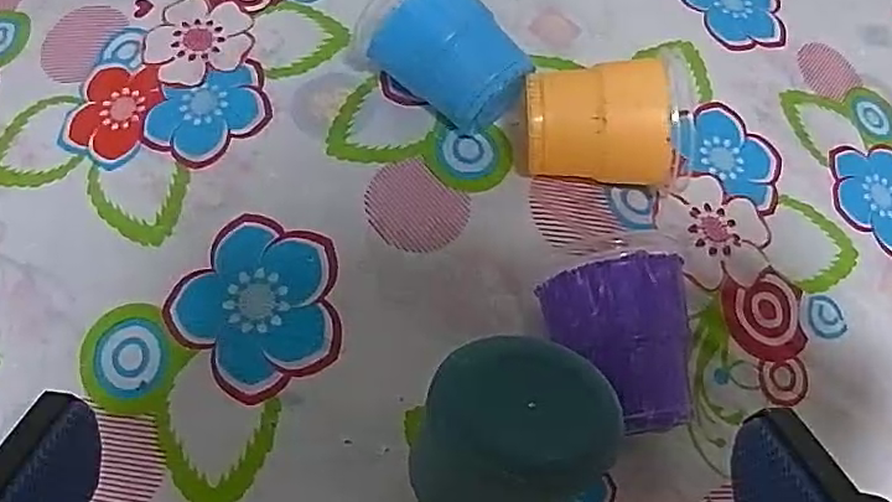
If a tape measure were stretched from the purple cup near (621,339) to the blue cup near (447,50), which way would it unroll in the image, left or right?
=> Left.
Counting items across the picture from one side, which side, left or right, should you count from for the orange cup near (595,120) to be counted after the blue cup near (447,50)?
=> Left.
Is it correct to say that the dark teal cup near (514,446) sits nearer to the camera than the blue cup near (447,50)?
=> Yes.
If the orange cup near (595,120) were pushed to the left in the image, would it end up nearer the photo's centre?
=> Yes.
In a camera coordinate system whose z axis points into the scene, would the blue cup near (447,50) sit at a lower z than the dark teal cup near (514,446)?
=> No.
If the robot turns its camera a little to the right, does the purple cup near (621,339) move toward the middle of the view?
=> Yes.
